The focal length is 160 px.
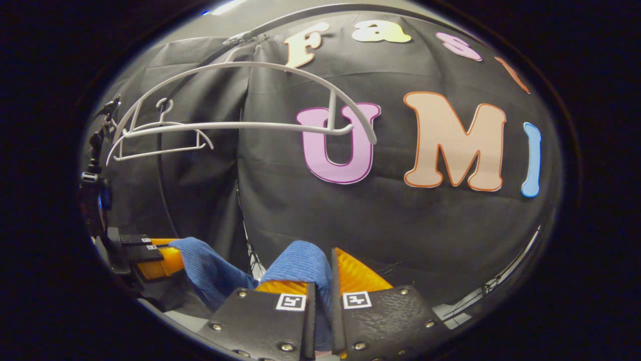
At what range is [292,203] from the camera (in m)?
0.600

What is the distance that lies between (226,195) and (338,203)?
1.605 ft

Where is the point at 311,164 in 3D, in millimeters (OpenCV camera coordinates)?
(-38, -79, 542)

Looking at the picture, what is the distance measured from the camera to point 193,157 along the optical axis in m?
0.456

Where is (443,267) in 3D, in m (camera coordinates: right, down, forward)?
(0.439, 0.341, 0.375)

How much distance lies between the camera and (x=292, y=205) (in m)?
0.603

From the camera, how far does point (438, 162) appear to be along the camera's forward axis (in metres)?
0.332

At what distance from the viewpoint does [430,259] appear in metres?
0.399

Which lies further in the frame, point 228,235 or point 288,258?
point 228,235

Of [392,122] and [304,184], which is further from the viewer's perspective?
[304,184]

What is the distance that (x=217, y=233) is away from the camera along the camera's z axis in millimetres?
598

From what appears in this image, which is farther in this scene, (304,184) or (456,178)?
(304,184)

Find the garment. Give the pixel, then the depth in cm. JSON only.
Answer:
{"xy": [299, 260], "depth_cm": 10.5}

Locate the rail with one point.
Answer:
(300, 15)

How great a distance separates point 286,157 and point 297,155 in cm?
4.5

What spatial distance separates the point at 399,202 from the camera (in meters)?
0.424

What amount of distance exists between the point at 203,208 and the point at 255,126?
0.598 meters

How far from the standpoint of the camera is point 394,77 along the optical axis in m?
0.329

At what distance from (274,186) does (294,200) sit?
110 millimetres
